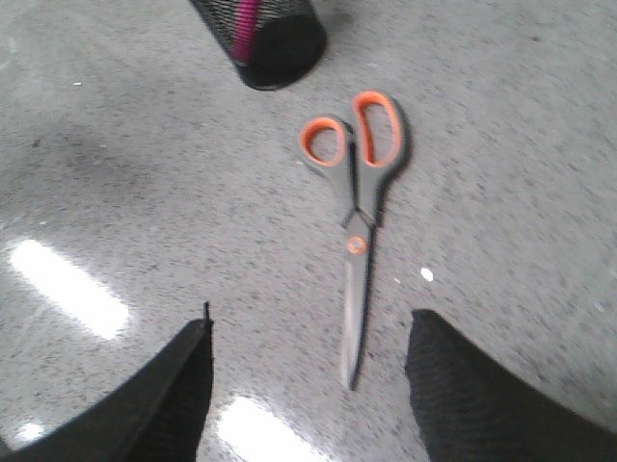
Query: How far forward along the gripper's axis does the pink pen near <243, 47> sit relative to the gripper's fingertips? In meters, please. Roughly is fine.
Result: Approximately 0.28 meters.
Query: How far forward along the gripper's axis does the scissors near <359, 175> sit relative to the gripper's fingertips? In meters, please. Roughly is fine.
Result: Approximately 0.20 meters.
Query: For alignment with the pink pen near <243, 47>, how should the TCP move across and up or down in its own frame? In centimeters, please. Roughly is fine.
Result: Left 5 centimeters; up 7 centimeters.
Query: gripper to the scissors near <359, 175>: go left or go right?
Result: Right.
